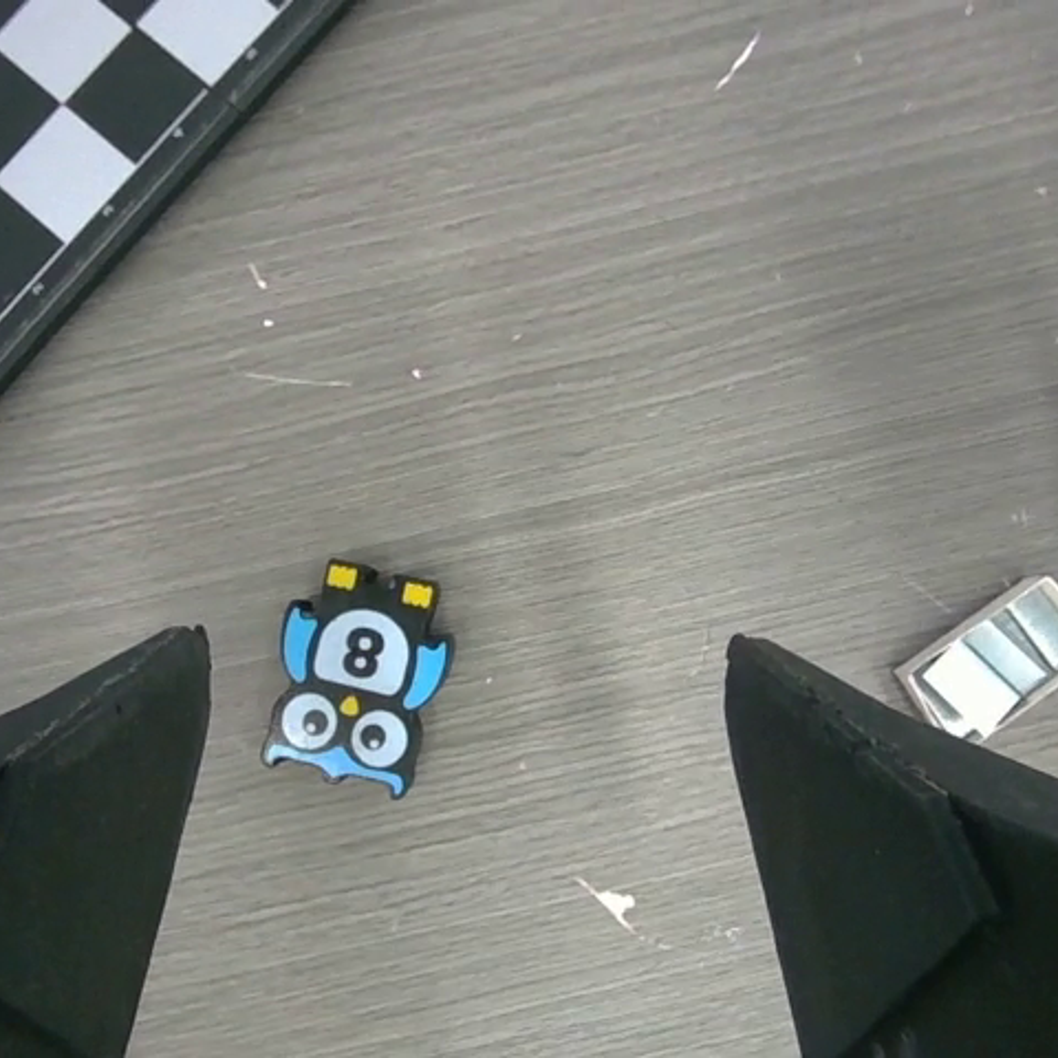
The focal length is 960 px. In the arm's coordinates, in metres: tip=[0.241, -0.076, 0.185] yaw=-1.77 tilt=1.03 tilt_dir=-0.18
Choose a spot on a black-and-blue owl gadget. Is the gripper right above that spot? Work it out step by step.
Black-and-blue owl gadget: at (366, 655)
Going straight down, the gripper lands at: (490, 667)
Gap right in the picture: about -0.038 m
Gap up in the picture: about 0.003 m
Picture right, in the arm's axes = (cos(yaw), sin(yaw)) = (cos(-1.77), sin(-1.77)) = (-0.198, -0.980)
Picture up, in the arm's axes = (-sin(yaw), cos(yaw)) = (0.980, -0.198)
Move = gap right * picture right + gap up * picture up = -0.038 * (-0.198, -0.980) + 0.003 * (0.980, -0.198) = (0.010, 0.037) m
Target = tip + move = (0.241, -0.076) + (0.010, 0.037) = (0.251, -0.039) m
Distance to move = sqrt(0.010^2 + 0.037^2) = 0.038 m
Lined up (within 0.02 m)? 0.038 >= 0.02, so no
